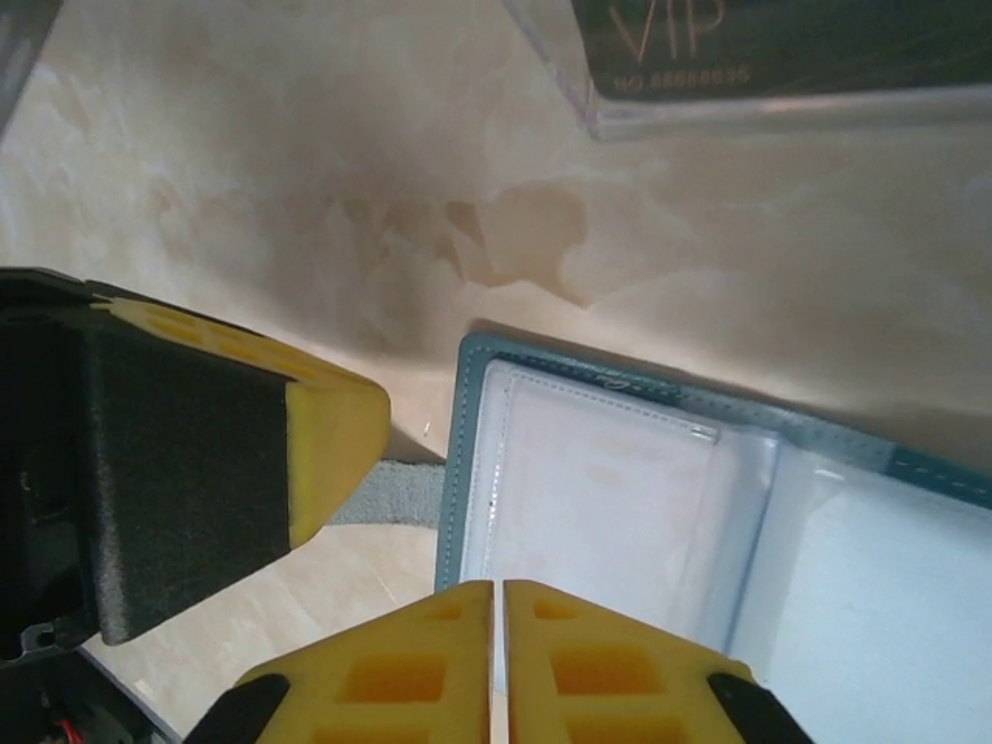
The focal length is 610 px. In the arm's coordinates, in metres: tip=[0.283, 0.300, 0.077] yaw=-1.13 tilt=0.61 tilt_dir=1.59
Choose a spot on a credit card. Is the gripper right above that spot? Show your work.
Credit card: pixel (775, 47)
Going straight down, the gripper lands at: (628, 488)
Error right in the picture ≈ 0.025 m
Error up in the picture ≈ 0.088 m
Picture right, in the arm's axes = (cos(yaw), sin(yaw)) = (cos(-1.13), sin(-1.13)) = (0.427, -0.904)
Picture up, in the arm's axes = (-sin(yaw), cos(yaw)) = (0.904, 0.427)
Move = error right × picture right + error up × picture up = 0.025 × (0.427, -0.904) + 0.088 × (0.904, 0.427) = (0.090, 0.015) m
Target = tip + move = (0.283, 0.300) + (0.090, 0.015) = (0.373, 0.315) m
Length of the move = √(0.090² + 0.015²) = 0.091 m
Lined up (within 0.02 m)? 0.091 ≥ 0.02, so no
